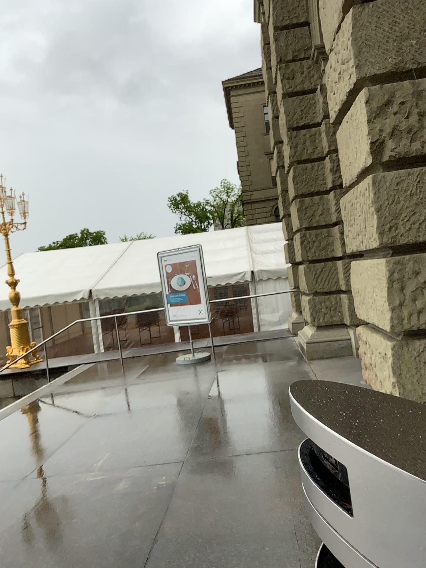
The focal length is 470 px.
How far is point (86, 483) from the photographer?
3.66 metres

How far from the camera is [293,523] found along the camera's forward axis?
270 centimetres

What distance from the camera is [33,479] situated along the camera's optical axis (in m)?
3.97

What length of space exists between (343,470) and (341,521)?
143mm

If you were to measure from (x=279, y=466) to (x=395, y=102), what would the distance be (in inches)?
102

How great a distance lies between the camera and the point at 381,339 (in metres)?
2.88

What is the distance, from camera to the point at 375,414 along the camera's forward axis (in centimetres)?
73

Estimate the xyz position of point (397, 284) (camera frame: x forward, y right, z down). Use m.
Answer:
(2.74, 1.06, 0.01)

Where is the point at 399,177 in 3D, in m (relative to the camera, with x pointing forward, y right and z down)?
(2.77, 1.08, -0.61)

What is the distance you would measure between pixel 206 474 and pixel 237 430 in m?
0.88

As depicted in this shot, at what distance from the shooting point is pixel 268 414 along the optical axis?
15.2ft

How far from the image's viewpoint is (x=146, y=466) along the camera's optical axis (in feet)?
12.6

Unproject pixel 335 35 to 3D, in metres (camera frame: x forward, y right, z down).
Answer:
(3.28, 0.84, -1.71)

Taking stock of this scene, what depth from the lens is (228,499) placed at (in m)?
3.09

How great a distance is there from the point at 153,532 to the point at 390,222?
2.33 metres

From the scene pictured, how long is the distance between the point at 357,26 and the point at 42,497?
386 cm

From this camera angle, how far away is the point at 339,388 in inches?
34.0
